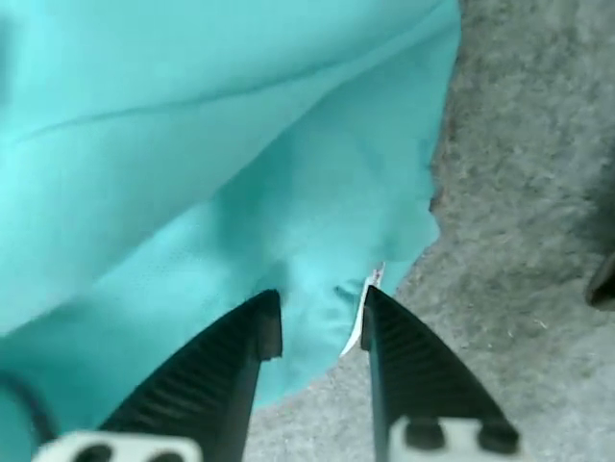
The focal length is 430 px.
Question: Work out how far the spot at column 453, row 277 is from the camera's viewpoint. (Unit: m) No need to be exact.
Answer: About 0.16 meters

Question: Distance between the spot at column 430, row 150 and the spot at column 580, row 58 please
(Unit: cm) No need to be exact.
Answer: About 5 centimeters

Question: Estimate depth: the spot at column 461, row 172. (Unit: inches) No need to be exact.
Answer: About 5 inches

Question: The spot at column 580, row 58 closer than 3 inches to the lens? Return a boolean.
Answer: False

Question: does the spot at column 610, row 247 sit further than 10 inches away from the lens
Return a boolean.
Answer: False

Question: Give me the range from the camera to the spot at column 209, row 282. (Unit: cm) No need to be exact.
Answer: About 14 centimeters

